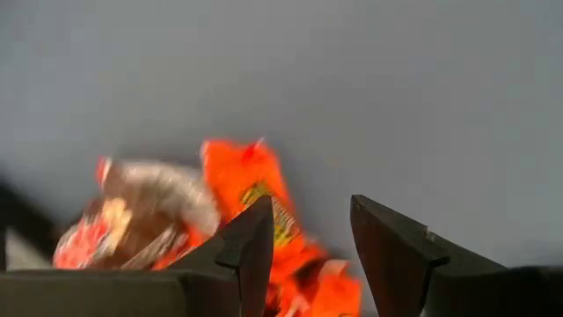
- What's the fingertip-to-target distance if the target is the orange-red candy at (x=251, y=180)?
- 3.2 centimetres
